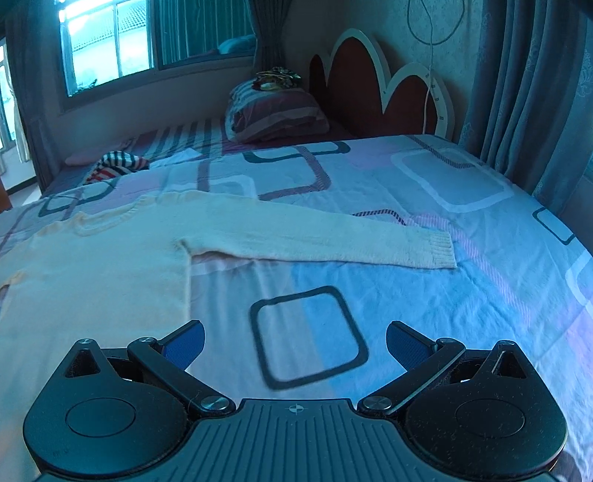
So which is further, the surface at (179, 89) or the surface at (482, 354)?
surface at (179, 89)
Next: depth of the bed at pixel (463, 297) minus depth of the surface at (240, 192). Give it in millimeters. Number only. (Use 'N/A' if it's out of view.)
-185
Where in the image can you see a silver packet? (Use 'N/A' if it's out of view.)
N/A
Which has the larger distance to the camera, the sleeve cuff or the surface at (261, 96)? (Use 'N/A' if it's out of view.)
surface at (261, 96)
